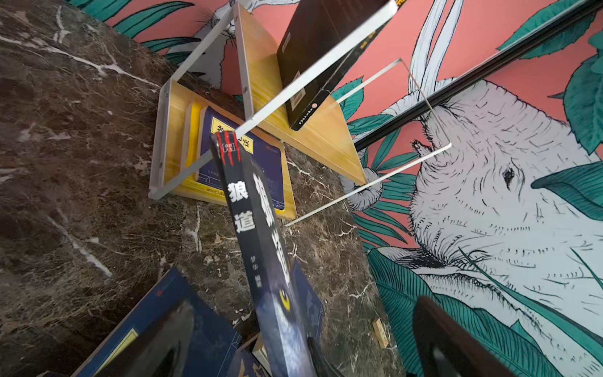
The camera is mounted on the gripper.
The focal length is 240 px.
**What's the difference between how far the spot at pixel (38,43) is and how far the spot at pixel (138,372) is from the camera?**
In this image, the spot at pixel (38,43) is behind the spot at pixel (138,372) by roughly 23.3 cm.

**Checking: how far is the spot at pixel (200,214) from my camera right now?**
The depth of the spot at pixel (200,214) is 39.8 cm.

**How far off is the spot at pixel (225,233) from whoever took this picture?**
The depth at the spot at pixel (225,233) is 42.4 cm.

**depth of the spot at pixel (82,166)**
The picture puts the spot at pixel (82,166) at a depth of 29.3 cm.

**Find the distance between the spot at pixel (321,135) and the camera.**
In this image, the depth of the spot at pixel (321,135) is roughly 37.2 cm.

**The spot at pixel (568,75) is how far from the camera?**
In camera coordinates, the spot at pixel (568,75) has a depth of 66.5 cm.

